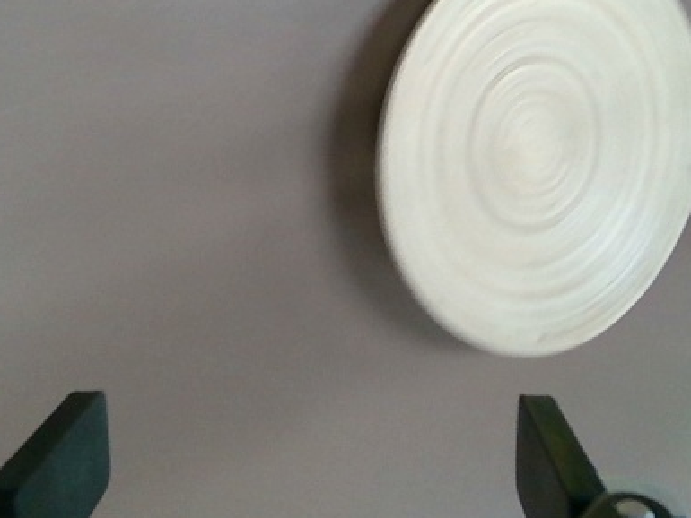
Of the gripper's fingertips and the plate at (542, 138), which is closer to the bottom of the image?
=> The gripper's fingertips are nearer the bottom of the image than the plate at (542, 138).
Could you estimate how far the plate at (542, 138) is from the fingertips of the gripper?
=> The gap is 38.7 cm.
